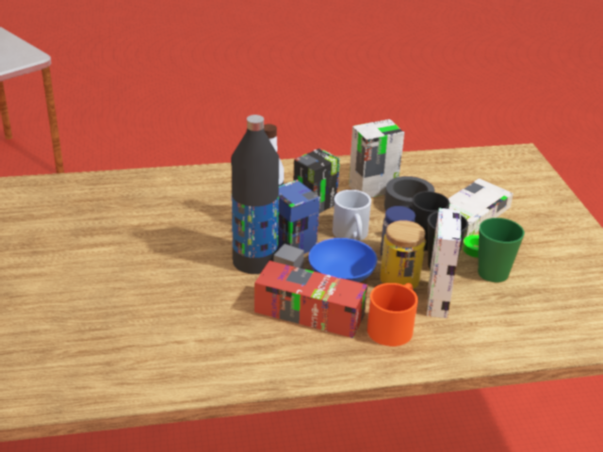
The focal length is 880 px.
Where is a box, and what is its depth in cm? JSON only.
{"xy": [318, 175], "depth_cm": 180.9}
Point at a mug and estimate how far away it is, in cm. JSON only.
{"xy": [351, 215], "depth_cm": 175.0}
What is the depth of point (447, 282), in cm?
155.0
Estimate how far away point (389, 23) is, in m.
4.58
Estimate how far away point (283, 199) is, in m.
1.68
